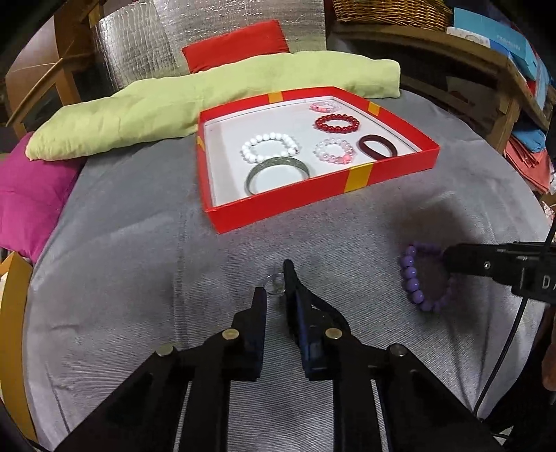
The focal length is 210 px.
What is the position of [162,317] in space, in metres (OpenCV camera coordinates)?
(-0.085, 0.059, 0.135)

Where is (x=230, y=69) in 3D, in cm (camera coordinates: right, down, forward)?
(-9.3, -33.5, 31.6)

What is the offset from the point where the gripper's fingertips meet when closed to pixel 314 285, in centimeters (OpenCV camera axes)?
(2.5, -0.4, 0.9)

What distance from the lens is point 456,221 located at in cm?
15.3

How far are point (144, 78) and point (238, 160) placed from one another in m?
0.877

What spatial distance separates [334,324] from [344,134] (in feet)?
0.800

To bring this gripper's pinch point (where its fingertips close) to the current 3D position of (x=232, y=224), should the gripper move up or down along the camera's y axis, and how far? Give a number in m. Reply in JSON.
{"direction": "up", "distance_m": 0.046}

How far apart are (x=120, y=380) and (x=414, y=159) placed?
1.107ft

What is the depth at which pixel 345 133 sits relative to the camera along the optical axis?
248 mm

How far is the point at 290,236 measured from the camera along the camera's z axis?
167 mm

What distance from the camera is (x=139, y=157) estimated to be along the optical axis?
0.306 m

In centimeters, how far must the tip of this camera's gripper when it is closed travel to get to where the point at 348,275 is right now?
5.1

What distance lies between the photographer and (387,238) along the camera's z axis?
0.503 ft

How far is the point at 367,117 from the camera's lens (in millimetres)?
285

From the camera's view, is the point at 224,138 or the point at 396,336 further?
the point at 224,138

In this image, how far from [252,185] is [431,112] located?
1.596 ft

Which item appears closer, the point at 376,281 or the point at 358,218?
the point at 376,281

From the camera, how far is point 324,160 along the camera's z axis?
0.709 feet

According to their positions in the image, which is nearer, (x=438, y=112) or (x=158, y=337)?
(x=158, y=337)

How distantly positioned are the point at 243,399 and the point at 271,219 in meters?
0.139

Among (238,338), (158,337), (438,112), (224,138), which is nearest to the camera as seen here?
(238,338)

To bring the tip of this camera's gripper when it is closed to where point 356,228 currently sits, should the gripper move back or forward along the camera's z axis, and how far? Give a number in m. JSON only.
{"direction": "forward", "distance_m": 0.032}

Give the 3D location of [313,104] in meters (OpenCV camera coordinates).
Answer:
(0.064, -0.237, 0.318)

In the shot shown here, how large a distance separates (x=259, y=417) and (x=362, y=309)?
9.4 cm

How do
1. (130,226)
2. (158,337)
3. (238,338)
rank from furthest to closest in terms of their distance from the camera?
(130,226), (158,337), (238,338)

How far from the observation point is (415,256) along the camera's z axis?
140 mm

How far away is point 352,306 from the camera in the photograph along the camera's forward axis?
127 millimetres
